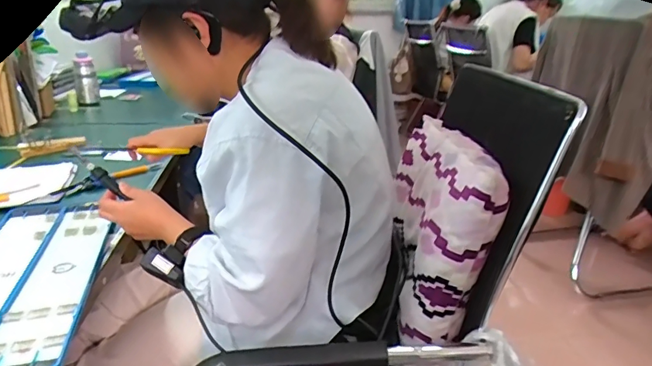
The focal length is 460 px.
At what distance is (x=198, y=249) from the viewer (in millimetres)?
653

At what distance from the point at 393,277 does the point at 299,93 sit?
32.9 centimetres

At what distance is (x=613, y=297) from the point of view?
1.547m

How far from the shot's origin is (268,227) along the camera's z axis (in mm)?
538

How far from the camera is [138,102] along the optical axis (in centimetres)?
183.3

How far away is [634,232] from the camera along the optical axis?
1609mm

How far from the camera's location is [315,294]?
25.29 inches

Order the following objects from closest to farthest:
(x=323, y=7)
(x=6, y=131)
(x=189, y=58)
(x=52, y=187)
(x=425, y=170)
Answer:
(x=189, y=58), (x=425, y=170), (x=52, y=187), (x=6, y=131), (x=323, y=7)

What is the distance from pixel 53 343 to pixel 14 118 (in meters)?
1.025

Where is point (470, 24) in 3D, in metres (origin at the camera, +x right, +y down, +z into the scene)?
(0.496, -0.546, 1.589)

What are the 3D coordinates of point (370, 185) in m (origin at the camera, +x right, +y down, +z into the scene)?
(0.060, 0.004, 0.618)

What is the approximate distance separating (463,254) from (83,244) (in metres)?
0.556

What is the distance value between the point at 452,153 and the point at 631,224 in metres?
1.260

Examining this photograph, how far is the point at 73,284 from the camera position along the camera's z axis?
605 mm

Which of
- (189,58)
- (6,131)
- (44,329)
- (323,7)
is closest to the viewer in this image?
(44,329)

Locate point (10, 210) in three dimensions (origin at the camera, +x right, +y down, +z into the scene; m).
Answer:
(-0.541, 0.048, 0.794)

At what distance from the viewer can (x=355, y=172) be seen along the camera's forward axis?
59.5cm

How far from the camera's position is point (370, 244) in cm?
65.8

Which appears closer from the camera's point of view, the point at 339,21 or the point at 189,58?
the point at 189,58

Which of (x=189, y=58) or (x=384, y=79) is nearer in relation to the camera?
(x=189, y=58)

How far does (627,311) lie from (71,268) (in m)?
1.620

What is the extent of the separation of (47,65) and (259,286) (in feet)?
4.127

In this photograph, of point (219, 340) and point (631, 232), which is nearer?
point (219, 340)
